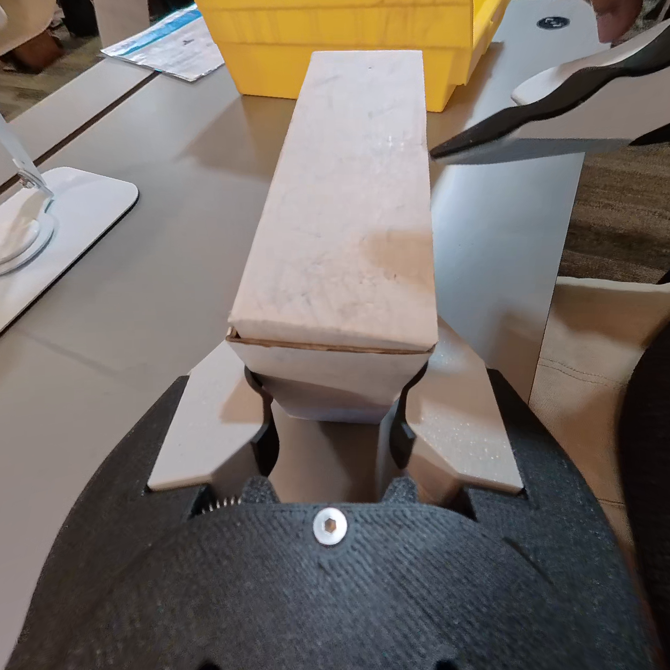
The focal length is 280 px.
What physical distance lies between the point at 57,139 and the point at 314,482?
555 mm

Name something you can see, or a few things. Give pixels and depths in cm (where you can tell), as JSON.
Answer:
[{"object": "shut mailer box", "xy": [348, 203], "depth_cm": 8.7}, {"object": "yellow bin", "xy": [344, 43]}]

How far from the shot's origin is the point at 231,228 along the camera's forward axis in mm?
254

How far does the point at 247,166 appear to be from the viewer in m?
0.294

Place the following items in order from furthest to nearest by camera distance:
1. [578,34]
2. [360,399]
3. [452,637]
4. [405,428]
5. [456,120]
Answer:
[578,34], [456,120], [360,399], [405,428], [452,637]

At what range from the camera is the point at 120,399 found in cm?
19.1

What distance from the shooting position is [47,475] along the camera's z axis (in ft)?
0.570

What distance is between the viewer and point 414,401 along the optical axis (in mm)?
80

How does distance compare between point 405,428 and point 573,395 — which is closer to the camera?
point 405,428

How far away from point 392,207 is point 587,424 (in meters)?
0.237

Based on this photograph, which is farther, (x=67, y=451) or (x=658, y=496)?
(x=67, y=451)

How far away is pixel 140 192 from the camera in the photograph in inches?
11.76

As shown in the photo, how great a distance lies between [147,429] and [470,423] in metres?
0.084

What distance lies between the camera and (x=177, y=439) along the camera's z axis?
0.227ft

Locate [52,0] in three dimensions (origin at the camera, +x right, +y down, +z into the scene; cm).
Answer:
(-20.2, -23.9, 20.1)

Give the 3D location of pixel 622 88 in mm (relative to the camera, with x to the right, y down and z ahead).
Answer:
(85, -73, 83)

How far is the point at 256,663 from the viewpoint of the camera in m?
0.037

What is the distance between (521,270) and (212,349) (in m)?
0.222
